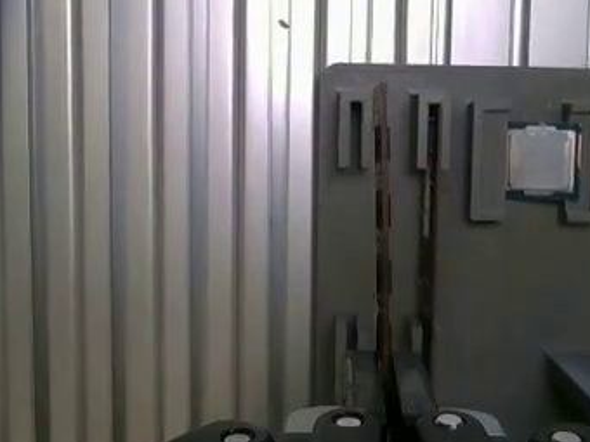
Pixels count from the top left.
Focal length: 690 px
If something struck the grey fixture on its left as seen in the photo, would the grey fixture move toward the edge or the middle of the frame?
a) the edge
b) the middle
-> a
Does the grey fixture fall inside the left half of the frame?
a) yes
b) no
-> b
